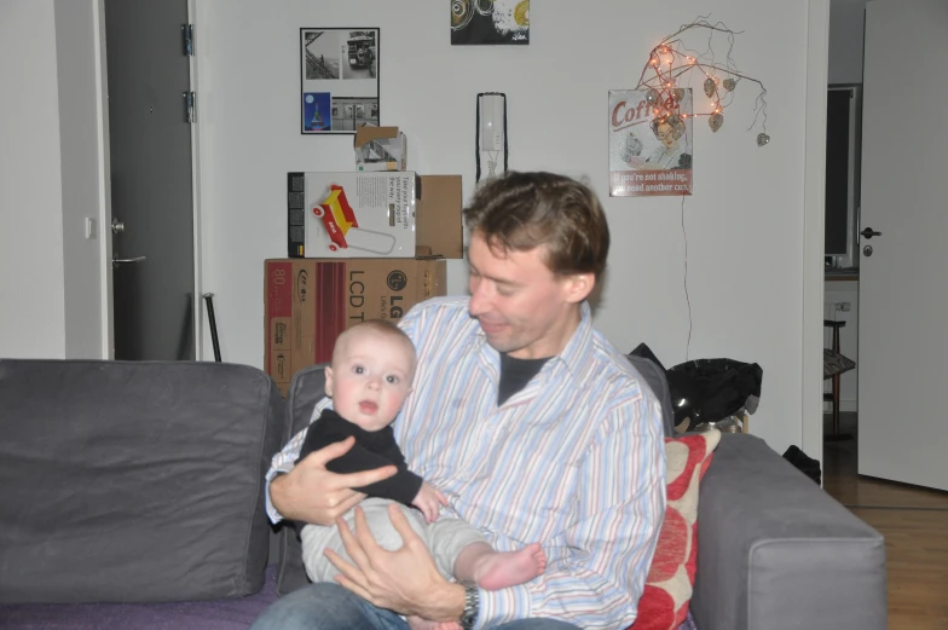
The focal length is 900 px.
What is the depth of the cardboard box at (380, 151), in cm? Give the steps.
Edge pixels: (353, 148), (406, 148)
Real size ~ 24.2 cm
Apparent size = 406 - 353 = 53 px
Distance = focal length * real size / apparent size = 900 * 24.2 / 53 = 410.9 cm
